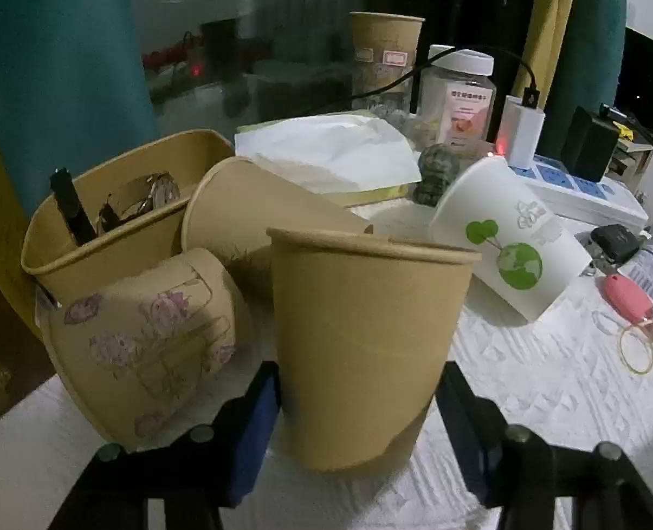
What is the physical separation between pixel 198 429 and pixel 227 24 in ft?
2.164

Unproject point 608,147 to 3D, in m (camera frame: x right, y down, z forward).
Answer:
(0.272, -0.122, 0.224)

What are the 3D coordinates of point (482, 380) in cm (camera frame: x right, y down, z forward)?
(8.0, 6.0, 15.2)

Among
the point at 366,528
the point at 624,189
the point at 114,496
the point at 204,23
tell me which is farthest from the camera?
the point at 204,23

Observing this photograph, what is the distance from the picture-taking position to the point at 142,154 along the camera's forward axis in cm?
23.1

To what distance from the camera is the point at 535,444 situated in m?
0.063

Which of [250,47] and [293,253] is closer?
[293,253]

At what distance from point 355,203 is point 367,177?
3.4 cm

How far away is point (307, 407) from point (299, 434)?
0.016 m

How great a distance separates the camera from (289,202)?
6.43 inches

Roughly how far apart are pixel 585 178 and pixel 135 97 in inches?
16.46

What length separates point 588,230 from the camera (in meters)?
0.227

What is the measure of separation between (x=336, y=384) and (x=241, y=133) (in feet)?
0.610

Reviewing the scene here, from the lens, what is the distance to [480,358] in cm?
16.2

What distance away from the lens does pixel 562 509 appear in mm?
95

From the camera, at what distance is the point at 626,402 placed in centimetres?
12.6

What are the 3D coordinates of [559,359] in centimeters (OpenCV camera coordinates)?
(13.6, 5.5, 15.5)

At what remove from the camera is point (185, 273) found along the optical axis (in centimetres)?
13.6

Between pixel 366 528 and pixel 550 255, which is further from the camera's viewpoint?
pixel 550 255

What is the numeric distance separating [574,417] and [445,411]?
101 millimetres

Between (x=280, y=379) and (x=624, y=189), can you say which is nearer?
(x=280, y=379)

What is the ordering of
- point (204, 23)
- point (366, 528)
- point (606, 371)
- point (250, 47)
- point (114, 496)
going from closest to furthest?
point (114, 496), point (366, 528), point (606, 371), point (204, 23), point (250, 47)

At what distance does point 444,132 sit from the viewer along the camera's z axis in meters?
0.299
